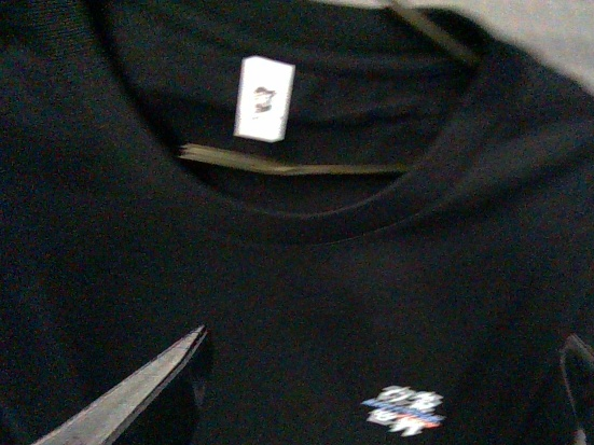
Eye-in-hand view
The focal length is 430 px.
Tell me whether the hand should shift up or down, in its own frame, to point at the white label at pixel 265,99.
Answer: Shift up.
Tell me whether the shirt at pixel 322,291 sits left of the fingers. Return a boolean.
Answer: True
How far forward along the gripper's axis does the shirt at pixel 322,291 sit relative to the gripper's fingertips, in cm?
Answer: Still 11.0 centimetres.
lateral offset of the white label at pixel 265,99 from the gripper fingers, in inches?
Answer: Something like 1.7 inches left.
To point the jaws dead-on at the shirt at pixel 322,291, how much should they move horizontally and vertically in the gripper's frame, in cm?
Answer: The gripper should go 2.0 centimetres left and 5.5 centimetres down.
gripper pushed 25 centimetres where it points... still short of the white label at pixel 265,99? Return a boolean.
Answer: False
